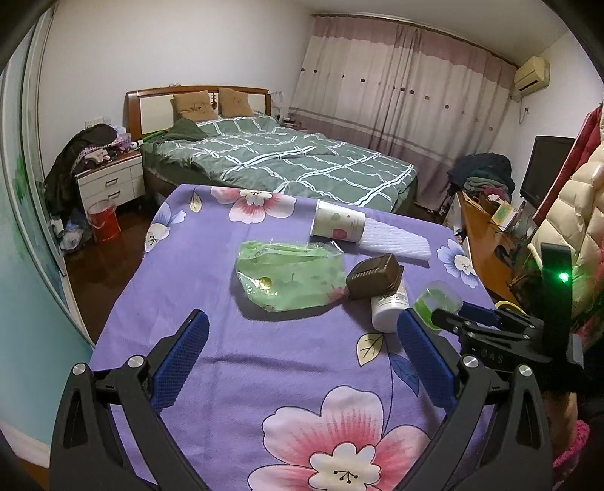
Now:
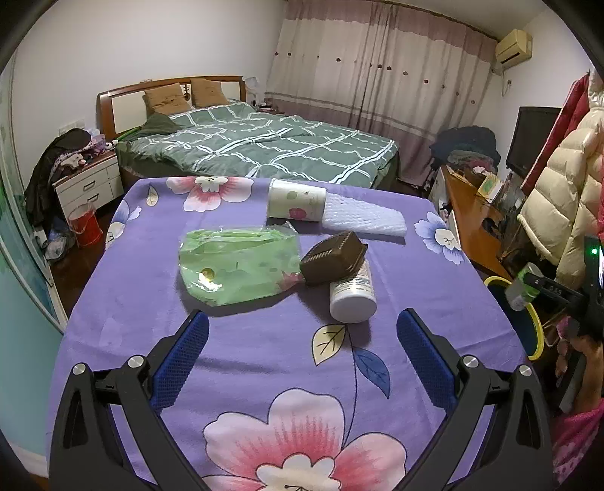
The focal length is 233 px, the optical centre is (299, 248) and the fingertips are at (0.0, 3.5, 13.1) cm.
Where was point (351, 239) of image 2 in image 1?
[392, 260]
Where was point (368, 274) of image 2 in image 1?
[404, 291]
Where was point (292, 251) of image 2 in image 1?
[339, 268]
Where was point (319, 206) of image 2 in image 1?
[359, 229]
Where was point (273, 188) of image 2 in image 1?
[319, 209]
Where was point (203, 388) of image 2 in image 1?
[261, 385]
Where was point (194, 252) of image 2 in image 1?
[253, 261]
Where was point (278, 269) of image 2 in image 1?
[328, 283]
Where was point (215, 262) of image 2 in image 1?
[272, 272]
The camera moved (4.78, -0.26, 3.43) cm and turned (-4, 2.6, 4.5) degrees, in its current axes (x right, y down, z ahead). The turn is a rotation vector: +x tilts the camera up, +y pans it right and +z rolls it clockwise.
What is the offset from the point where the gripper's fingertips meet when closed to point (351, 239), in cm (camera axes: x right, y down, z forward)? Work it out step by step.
Match in image 1: (392, 260)
Lens distortion: too large to triangulate
Depth ≈ 24.8 cm
Right of the camera ≈ 5.6 cm
Down from the camera ≈ -1.1 cm
From the fingertips = (right, down, depth) − fingertips = (5.6, -1.1, 24.8) − (0.0, 3.5, 13.1) = (5.6, -4.6, 11.7) cm
Between the fingers? no
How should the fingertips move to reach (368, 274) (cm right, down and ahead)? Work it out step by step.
Match in image 1: (404, 291)
Lens distortion: too large to triangulate
Depth ≈ 23.4 cm
Right of the camera ≈ 7.2 cm
Down from the camera ≈ 2.7 cm
From the fingertips = (right, down, depth) − fingertips = (7.2, 2.7, 23.4) − (0.0, 3.5, 13.1) = (7.2, -0.8, 10.3) cm
Between the fingers? no
